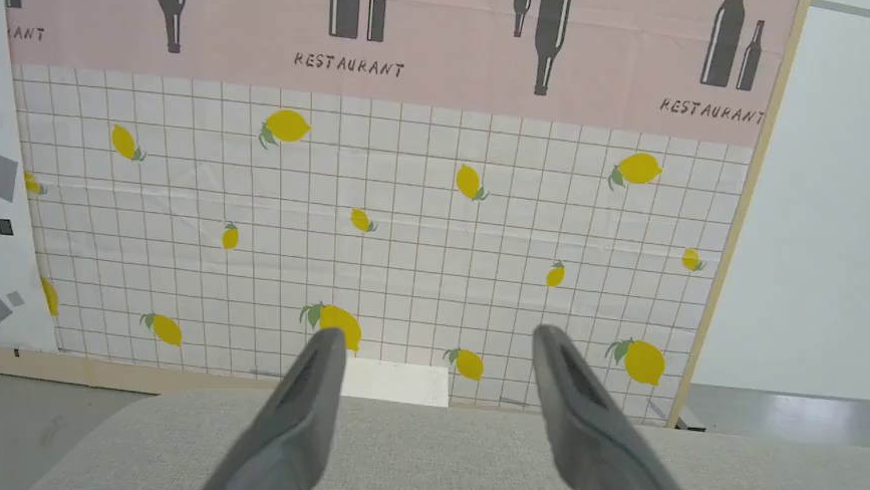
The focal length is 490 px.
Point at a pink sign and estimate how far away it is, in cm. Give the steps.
Location: (636, 47)
Edges: (13, 54), (782, 54)
Apparent span = 782 - 13 = 769 px
Real span: about 124.7 cm
Depth = focal length * real span / apparent span = 490 * 124.7 / 769 = 79.5 cm
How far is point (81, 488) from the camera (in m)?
0.33
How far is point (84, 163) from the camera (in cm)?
85.7
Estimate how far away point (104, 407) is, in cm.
98.9
